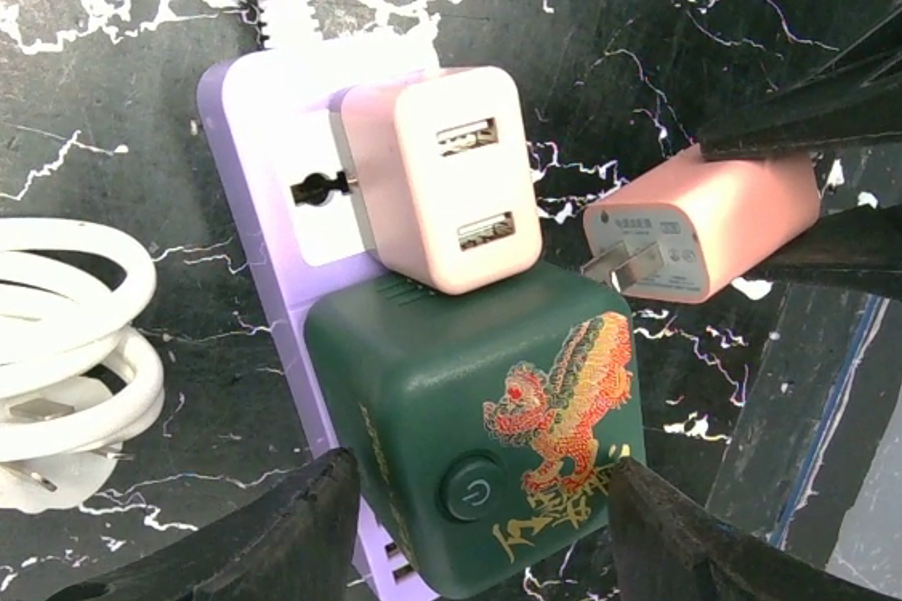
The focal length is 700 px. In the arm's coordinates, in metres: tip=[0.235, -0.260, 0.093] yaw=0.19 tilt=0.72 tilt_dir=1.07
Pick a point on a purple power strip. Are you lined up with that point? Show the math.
Purple power strip: pixel (265, 92)
Spot straight below the gripper: (479, 468)
Gap right in the image ≈ -0.027 m
Gap up in the image ≈ 0.076 m
Image right, in the arm's axes = (cos(yaw), sin(yaw)) = (cos(0.19), sin(0.19)) = (0.982, 0.189)
Image up, in the arm's axes = (-sin(yaw), cos(yaw)) = (-0.189, 0.982)
Move = gap right × image right + gap up × image up = -0.027 × (0.982, 0.189) + 0.076 × (-0.189, 0.982) = (-0.041, 0.070) m
Goal = tip + move = (0.235, -0.260) + (-0.041, 0.070) = (0.194, -0.190) m
Distance to move = √((-0.041)² + 0.070²) = 0.081 m
Lined up (within 0.02 m)? 0.081 ≥ 0.02, so no
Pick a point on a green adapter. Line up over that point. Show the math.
Green adapter: pixel (481, 383)
Spot straight below the gripper: (479, 468)
Gap right in the image ≈ -0.007 m
Gap up in the image ≈ 0.025 m
Image right, in the arm's axes = (cos(yaw), sin(yaw)) = (cos(0.19), sin(0.19)) = (0.982, 0.189)
Image up, in the arm's axes = (-sin(yaw), cos(yaw)) = (-0.189, 0.982)
Move = gap right × image right + gap up × image up = -0.007 × (0.982, 0.189) + 0.025 × (-0.189, 0.982) = (-0.012, 0.023) m
Goal = tip + move = (0.235, -0.260) + (-0.012, 0.023) = (0.223, -0.237) m
Distance to move = √((-0.012)² + 0.023²) = 0.026 m
Lined up before the move (within 0.02 m)? 0.026 ≥ 0.02, so no
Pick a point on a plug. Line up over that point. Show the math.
Plug: pixel (704, 215)
Spot straight below the gripper: (479, 468)
Gap right in the image ≈ 0.057 m
Gap up in the image ≈ 0.051 m
Image right, in the arm's axes = (cos(yaw), sin(yaw)) = (cos(0.19), sin(0.19)) = (0.982, 0.189)
Image up, in the arm's axes = (-sin(yaw), cos(yaw)) = (-0.189, 0.982)
Move = gap right × image right + gap up × image up = 0.057 × (0.982, 0.189) + 0.051 × (-0.189, 0.982) = (0.046, 0.061) m
Goal = tip + move = (0.235, -0.260) + (0.046, 0.061) = (0.281, -0.199) m
Distance to move = √(0.046² + 0.061²) = 0.076 m
Lined up before the move (within 0.02 m)? 0.076 ≥ 0.02, so no
